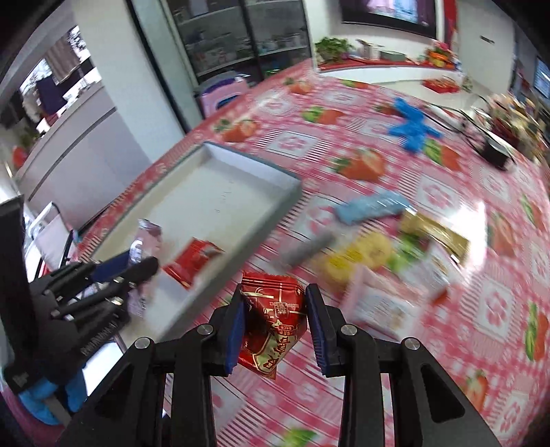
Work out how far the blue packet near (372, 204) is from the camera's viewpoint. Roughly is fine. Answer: 9 inches
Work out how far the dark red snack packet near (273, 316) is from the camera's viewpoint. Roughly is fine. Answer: 4 inches
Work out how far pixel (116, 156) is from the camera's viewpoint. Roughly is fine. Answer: 39 inches
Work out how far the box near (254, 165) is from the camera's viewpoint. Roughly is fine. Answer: 11 inches
